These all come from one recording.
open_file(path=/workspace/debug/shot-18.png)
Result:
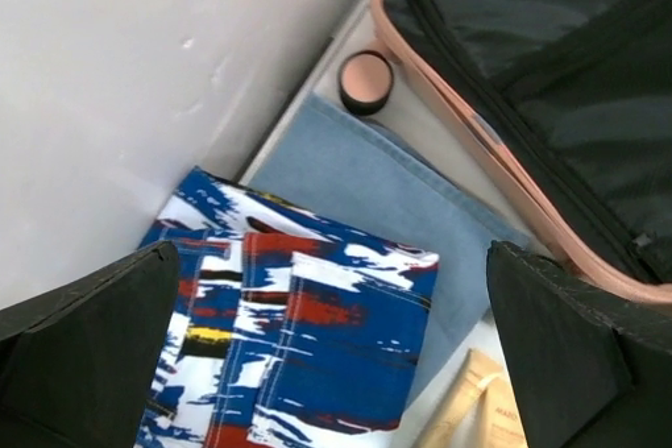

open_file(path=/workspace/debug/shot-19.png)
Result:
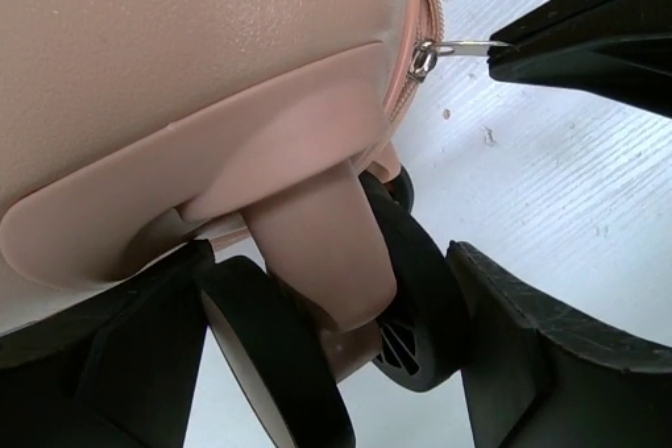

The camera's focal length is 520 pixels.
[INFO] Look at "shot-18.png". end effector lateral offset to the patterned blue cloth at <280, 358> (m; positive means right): -0.050
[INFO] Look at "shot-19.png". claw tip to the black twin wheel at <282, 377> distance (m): 0.055
